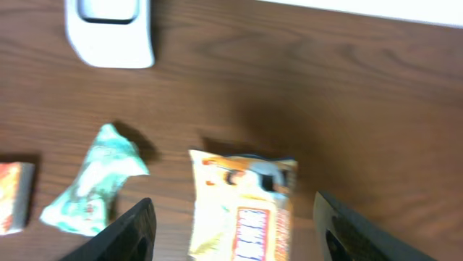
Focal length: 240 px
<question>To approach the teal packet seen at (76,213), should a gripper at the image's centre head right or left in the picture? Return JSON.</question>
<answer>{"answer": "left"}</answer>
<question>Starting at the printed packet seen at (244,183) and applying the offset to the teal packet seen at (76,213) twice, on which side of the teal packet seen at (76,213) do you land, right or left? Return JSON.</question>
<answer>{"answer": "left"}</answer>
